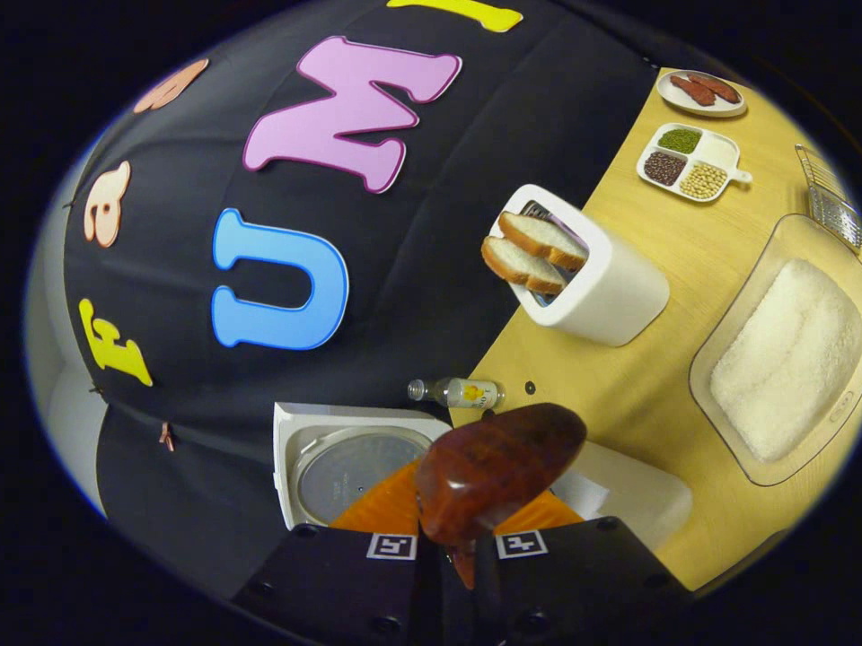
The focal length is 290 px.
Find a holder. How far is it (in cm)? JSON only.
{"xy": [593, 286], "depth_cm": 24.7}
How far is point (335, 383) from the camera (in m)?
0.633
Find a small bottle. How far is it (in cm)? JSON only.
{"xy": [460, 393], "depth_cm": 53.9}
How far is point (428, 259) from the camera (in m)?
0.535
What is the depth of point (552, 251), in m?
0.264
